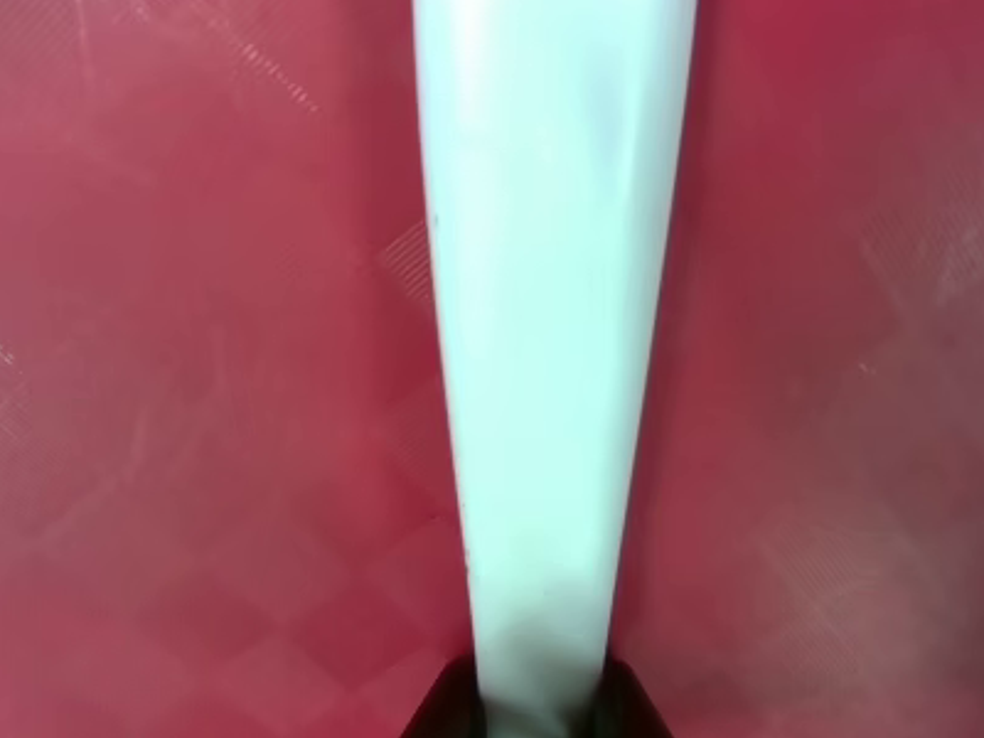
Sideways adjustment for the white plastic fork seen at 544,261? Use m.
Right by 0.001 metres.

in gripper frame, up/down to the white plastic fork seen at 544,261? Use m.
Up by 0.053 metres.

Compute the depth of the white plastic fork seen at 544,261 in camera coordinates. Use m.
0.071 metres.

